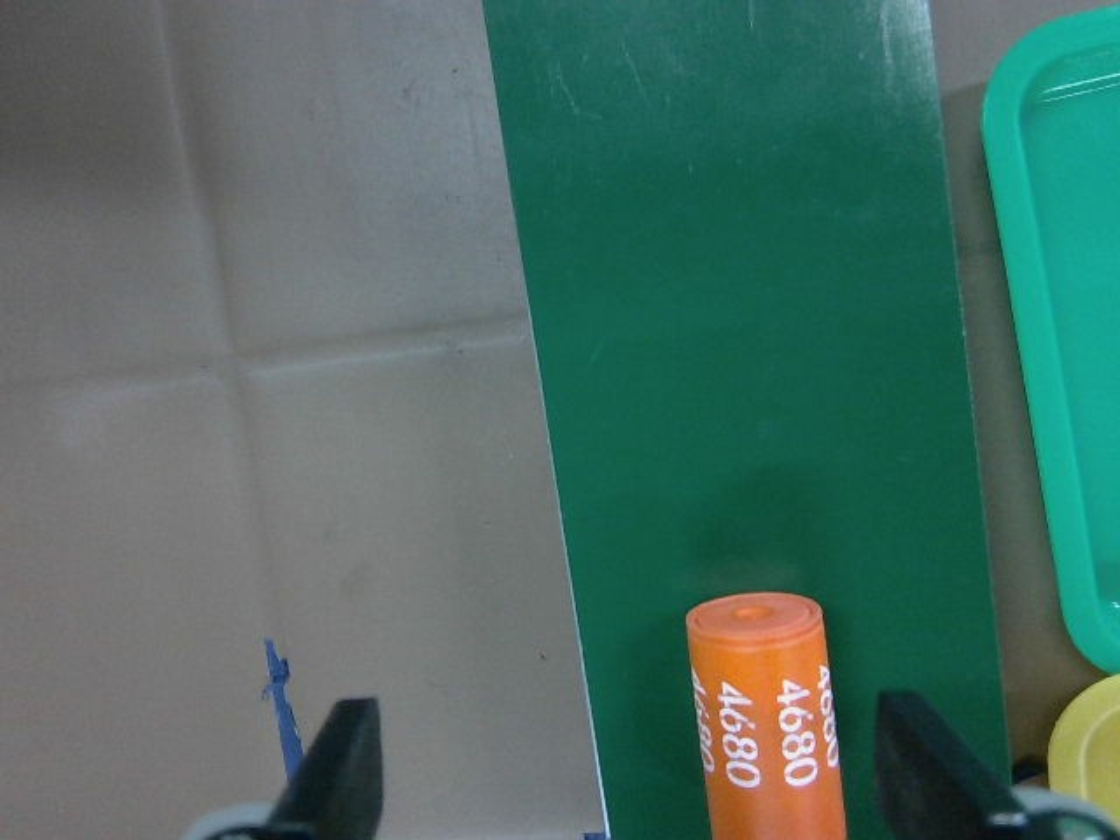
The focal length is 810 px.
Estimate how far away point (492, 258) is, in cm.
36.3
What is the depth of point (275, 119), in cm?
36.8
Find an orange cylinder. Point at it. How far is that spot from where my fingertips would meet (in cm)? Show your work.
Where the fingertips would meet: pixel (625, 718), depth ≈ 16.0 cm
Orange cylinder: pixel (767, 711), depth ≈ 23.2 cm
Ahead = object depth − fingertip depth = 23.2 − 16.0 = 7.2 cm
Right of the fingertips ≈ 4.6 cm
Down from the fingertips ≈ 2.5 cm
Distance = √(ahead² + right² + down²) = √(7.2² + 4.6² + 2.5²) = 8.9 cm
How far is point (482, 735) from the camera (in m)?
0.38
